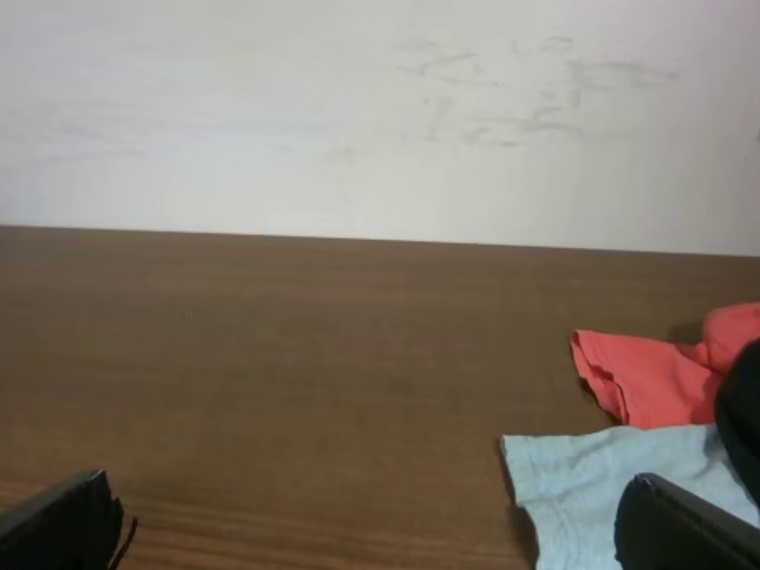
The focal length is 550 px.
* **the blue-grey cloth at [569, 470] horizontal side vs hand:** right
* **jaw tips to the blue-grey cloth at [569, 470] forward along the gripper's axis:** 0.178 meters
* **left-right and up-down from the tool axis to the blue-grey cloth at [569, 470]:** right by 0.119 meters; down by 0.153 meters
